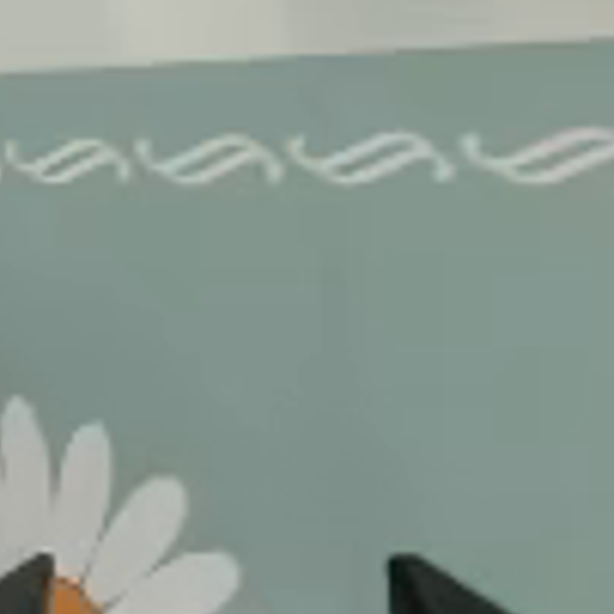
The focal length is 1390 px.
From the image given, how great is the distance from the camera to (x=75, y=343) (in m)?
0.313

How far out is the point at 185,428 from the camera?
303 millimetres

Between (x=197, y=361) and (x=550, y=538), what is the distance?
0.271ft

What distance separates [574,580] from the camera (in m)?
0.261

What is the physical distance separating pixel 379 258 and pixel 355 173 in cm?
1.7

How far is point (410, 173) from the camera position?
26.0 cm

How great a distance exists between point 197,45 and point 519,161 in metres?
0.071

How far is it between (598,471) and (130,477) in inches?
4.35

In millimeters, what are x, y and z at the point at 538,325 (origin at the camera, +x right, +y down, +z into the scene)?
(41, 3, 254)

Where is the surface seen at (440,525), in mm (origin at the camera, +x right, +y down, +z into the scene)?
(26, 43, 274)

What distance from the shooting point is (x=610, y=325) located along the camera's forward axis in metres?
0.247

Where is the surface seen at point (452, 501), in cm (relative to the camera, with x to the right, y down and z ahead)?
(2.8, 3.8, 27.1)

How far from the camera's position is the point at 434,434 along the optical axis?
270 millimetres

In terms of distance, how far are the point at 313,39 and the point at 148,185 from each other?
0.167 ft

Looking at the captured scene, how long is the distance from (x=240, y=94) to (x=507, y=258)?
2.48 inches

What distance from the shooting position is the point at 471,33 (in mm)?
247

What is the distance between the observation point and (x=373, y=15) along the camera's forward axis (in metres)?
0.256

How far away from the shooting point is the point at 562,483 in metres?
0.258
